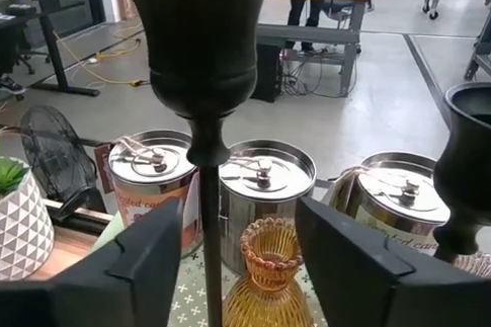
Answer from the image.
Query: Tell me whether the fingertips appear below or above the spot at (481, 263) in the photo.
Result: In the photo, the fingertips are above the spot at (481, 263).
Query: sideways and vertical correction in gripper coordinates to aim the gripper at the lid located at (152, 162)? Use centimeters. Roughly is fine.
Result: To line the gripper up with the lid located at (152, 162) in its own frame, it should move 6 centimeters to the left and 4 centimeters down.
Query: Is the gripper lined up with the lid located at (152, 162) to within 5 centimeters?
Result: no
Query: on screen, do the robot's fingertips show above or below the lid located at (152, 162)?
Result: The robot's fingertips appear below the lid located at (152, 162) in the camera image.
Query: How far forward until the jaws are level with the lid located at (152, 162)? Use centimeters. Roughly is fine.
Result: The fingertips would draw even with the lid located at (152, 162) after a forward move of 15 centimeters.
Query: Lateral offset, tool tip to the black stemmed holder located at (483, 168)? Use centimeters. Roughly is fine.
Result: The left/right gap between the gripper fingers and the black stemmed holder located at (483, 168) measures 5 centimeters to the right.
